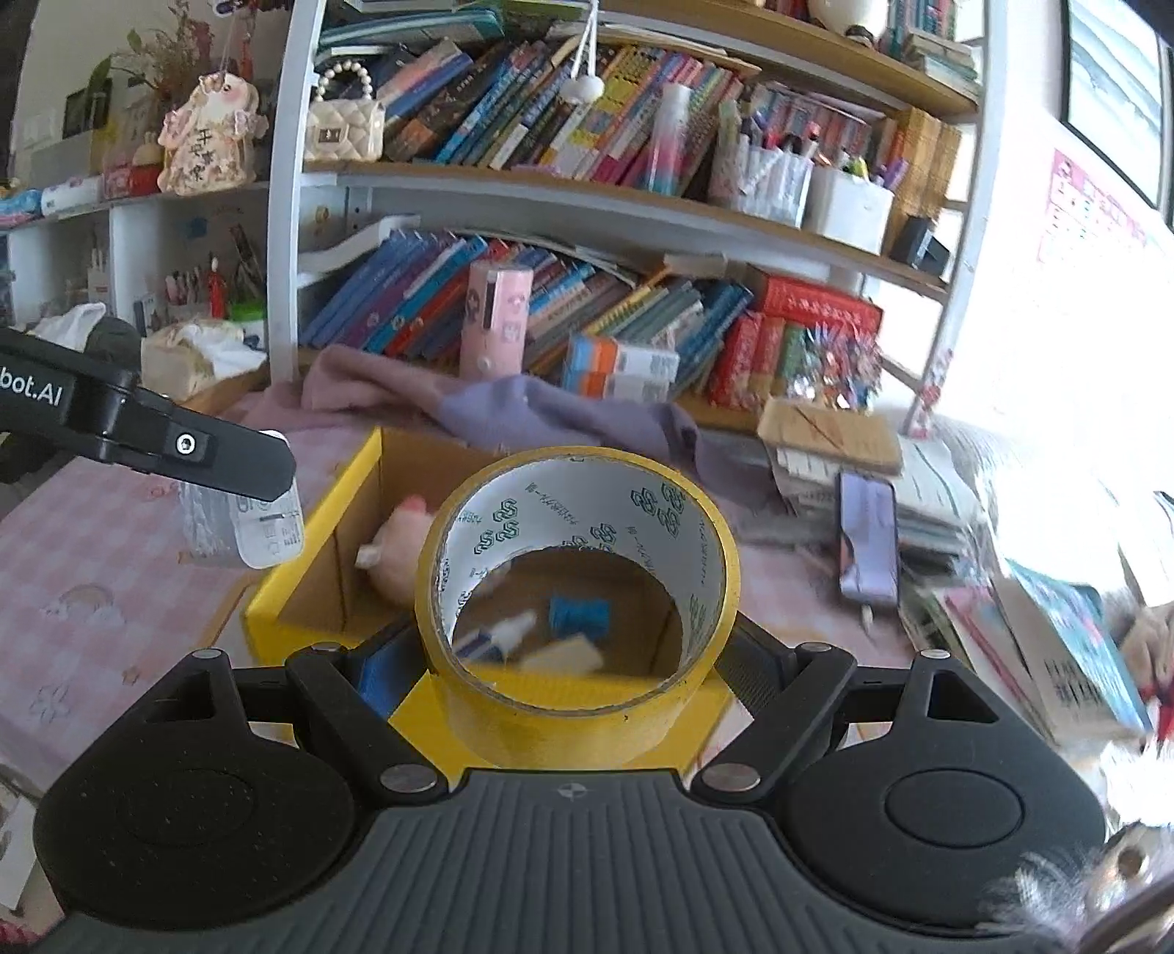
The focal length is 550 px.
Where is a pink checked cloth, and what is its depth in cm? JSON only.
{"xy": [103, 607], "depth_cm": 32.0}
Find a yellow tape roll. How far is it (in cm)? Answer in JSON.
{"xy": [601, 498], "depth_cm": 15.4}
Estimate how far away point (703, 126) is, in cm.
59.6
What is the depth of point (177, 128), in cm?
48.2
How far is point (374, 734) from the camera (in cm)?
6.3
